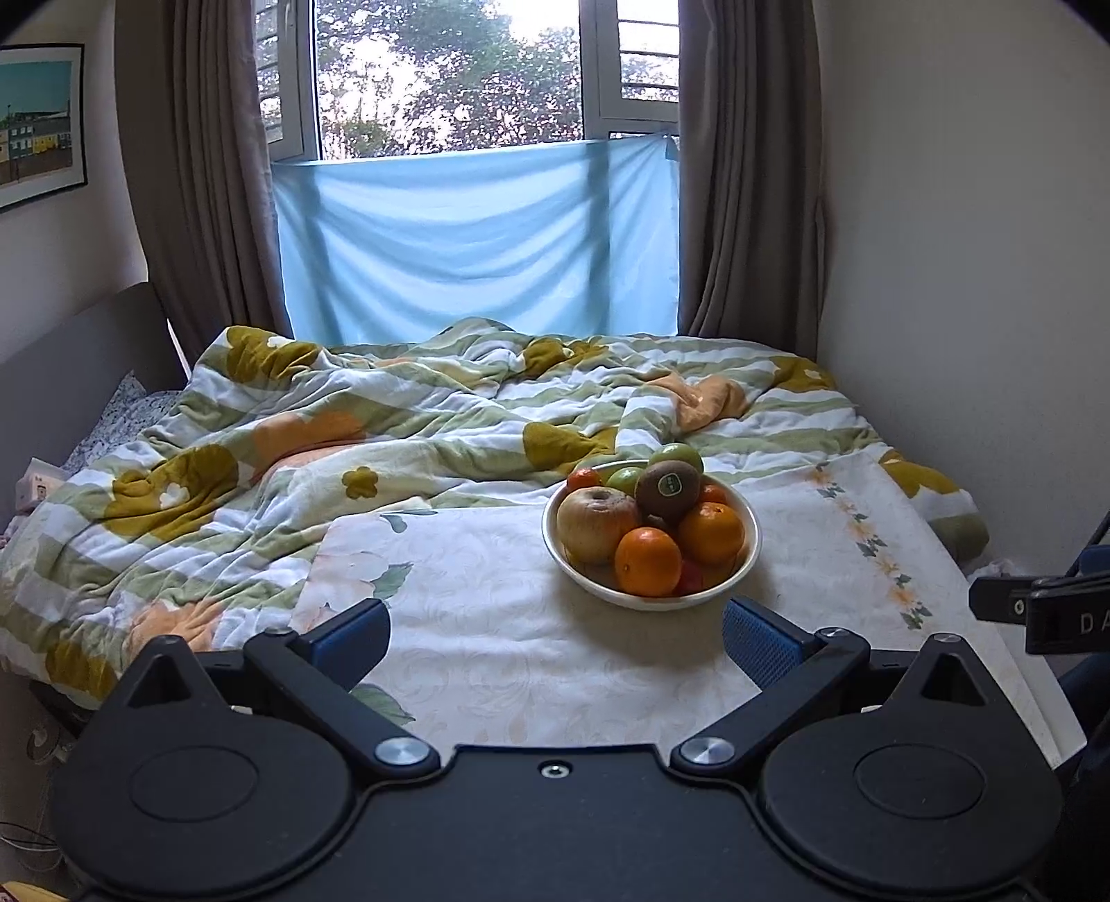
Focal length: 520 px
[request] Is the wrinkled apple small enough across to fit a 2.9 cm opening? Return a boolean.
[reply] False
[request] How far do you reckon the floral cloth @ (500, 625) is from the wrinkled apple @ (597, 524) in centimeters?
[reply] 11.2 cm.
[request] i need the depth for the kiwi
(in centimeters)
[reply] 42.3 cm.
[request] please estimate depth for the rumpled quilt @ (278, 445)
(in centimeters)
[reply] 91.0 cm.
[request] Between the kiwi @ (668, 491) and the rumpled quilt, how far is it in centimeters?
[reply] 80.5 cm.
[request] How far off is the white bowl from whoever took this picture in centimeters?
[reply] 41.8 cm.
